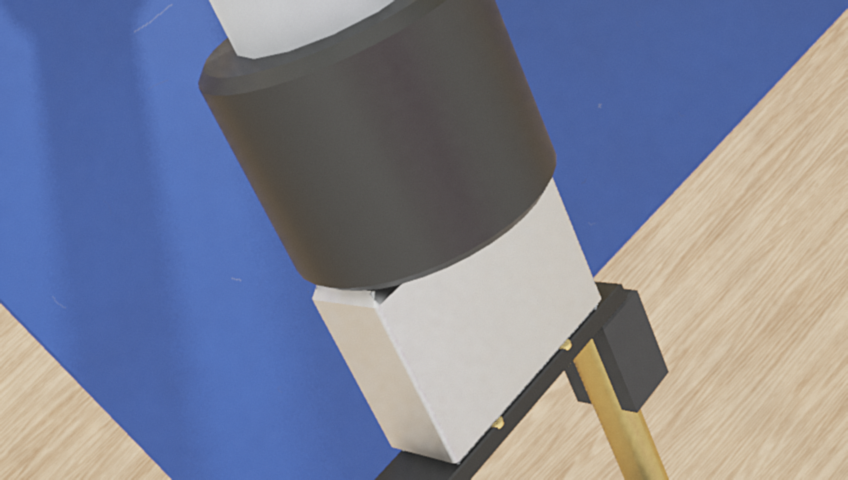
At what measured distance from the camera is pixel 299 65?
24.2 cm

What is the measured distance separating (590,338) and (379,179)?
0.347 ft

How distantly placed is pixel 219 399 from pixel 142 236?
92mm

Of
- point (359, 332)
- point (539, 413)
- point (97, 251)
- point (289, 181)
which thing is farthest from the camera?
point (539, 413)

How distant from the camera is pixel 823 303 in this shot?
4.085ft

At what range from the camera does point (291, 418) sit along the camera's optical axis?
0.55 meters

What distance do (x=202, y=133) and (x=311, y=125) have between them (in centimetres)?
34.3

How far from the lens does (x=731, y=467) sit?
1209 millimetres

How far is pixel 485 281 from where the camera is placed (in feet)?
0.97

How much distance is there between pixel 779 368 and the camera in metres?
1.23

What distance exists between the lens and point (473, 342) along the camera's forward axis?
29.3 cm

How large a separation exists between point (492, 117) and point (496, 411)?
0.279ft

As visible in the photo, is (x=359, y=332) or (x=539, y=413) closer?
(x=359, y=332)

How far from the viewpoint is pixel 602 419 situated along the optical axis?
359mm

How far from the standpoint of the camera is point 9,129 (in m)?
0.58

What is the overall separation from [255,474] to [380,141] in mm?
330

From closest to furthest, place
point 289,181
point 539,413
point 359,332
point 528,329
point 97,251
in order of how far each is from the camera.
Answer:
point 289,181
point 359,332
point 528,329
point 97,251
point 539,413

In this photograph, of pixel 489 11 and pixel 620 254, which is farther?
pixel 620 254

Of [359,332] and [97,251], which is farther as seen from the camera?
[97,251]

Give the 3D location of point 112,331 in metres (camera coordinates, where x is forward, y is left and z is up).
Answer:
(0.556, 0.154, -0.045)

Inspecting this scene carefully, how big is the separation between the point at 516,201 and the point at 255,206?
1.054 feet

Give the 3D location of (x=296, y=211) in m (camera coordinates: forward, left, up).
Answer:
(0.264, 0.030, 0.007)

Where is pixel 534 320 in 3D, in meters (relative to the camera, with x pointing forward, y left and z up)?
(0.309, -0.030, -0.022)
